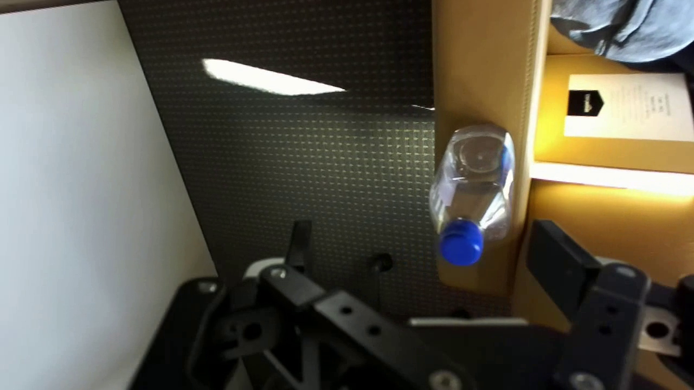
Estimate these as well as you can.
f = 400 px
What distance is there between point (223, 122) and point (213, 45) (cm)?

Around 25.9 cm, point to point.

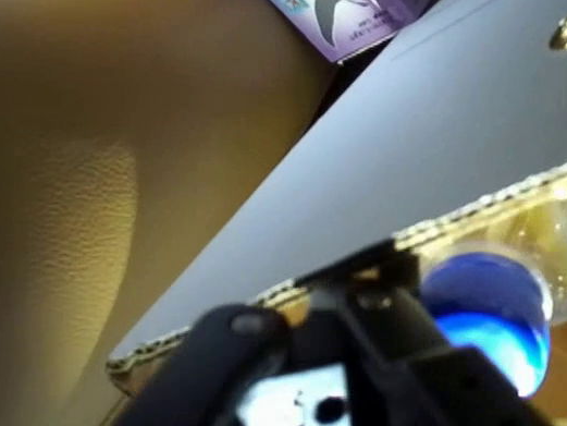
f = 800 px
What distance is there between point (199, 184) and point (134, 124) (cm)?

Around 3.1 cm, point to point.

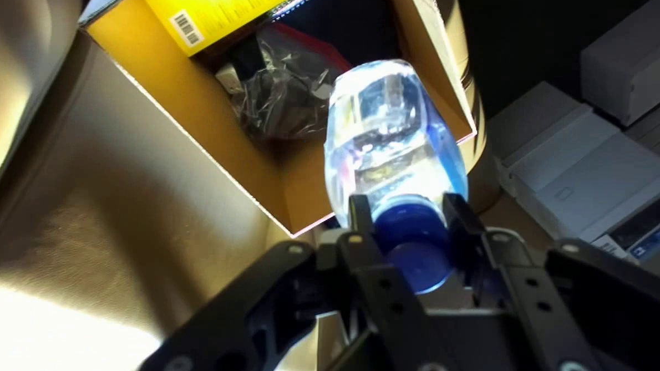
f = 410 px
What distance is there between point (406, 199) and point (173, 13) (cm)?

Around 49.2 cm, point to point.

